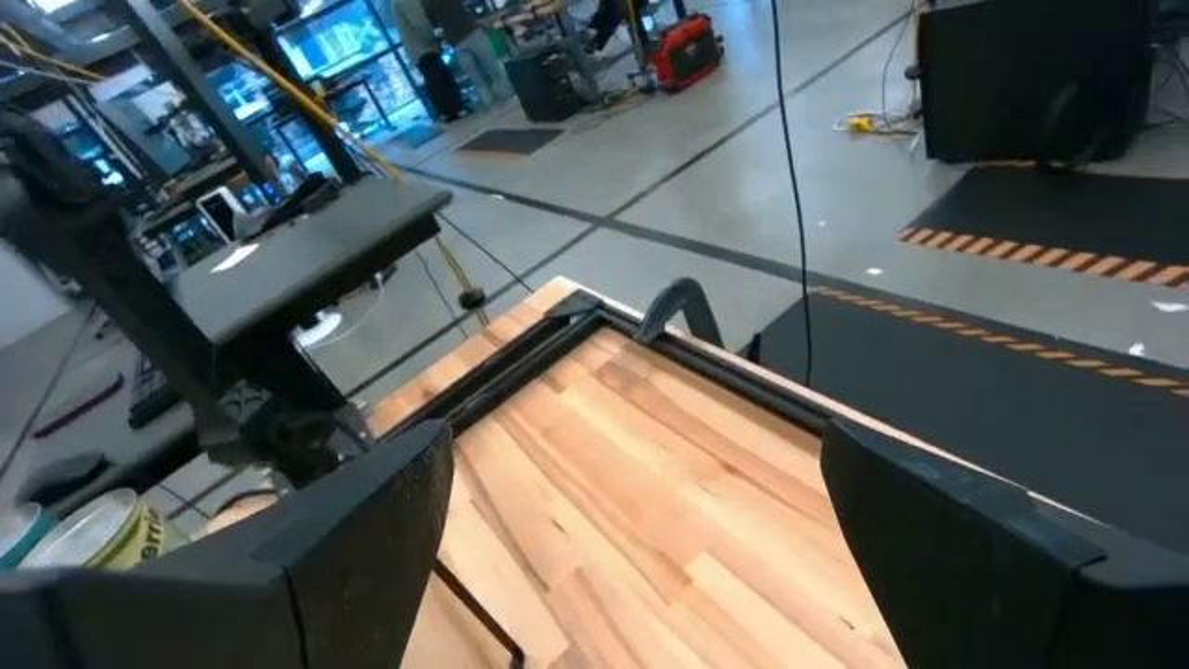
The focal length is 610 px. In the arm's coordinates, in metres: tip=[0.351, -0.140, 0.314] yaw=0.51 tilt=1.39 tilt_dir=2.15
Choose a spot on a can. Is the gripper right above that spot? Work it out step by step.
Can: at (114, 532)
Spot straight below the gripper: below the picture
Error right in the picture ≈ -0.320 m
Error up in the picture ≈ 0.140 m
Picture right, in the arm's axes = (cos(yaw), sin(yaw)) = (cos(0.51), sin(0.51)) = (0.873, 0.488)
Picture up, in the arm's axes = (-sin(yaw), cos(yaw)) = (-0.488, 0.873)
Move = error right · picture right + error up · picture up = -0.320 · (0.873, 0.488) + 0.140 · (-0.488, 0.873) = (-0.348, -0.034) m
Goal = tip + move = (0.351, -0.140) + (-0.348, -0.034) = (0.003, -0.174) m
Length of the move = √((-0.348)² + (-0.034)²) = 0.350 m
Lined up (within 0.02 m)? 0.350 ≥ 0.02, so no
